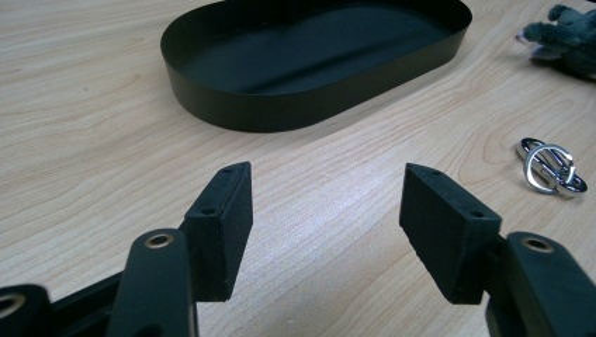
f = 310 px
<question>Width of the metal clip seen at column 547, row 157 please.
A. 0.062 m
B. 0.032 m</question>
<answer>B. 0.032 m</answer>
